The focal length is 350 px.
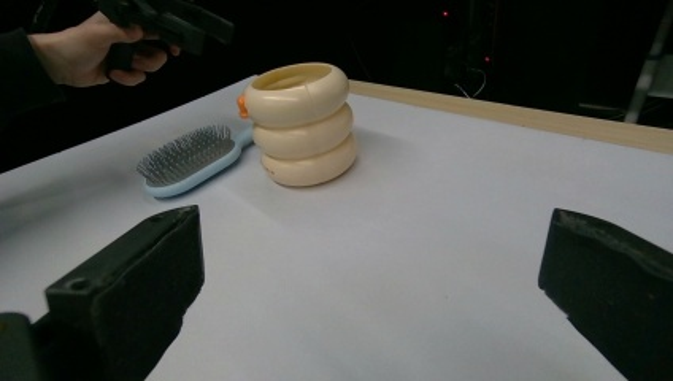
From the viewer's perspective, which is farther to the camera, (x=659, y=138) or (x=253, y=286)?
(x=659, y=138)

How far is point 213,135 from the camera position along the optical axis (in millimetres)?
419

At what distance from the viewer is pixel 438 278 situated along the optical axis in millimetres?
232

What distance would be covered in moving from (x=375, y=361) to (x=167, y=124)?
1.664ft

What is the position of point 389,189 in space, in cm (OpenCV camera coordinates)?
(5.0, -0.1, 32.3)

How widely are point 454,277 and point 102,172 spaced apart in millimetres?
453

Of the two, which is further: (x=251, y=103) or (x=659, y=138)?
(x=659, y=138)

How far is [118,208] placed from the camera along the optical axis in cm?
37.1

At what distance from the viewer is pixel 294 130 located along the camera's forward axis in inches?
12.15

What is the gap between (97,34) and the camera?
33.9 centimetres

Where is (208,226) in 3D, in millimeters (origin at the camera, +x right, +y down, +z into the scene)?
(-118, 33, 321)

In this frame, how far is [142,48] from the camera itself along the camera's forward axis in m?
0.38

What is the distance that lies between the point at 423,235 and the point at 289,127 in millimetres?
147

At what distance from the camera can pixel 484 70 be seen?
5.301 ft

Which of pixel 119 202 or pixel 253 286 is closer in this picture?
pixel 253 286

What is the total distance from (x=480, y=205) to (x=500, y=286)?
0.08m

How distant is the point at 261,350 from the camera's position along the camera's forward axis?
0.21 metres
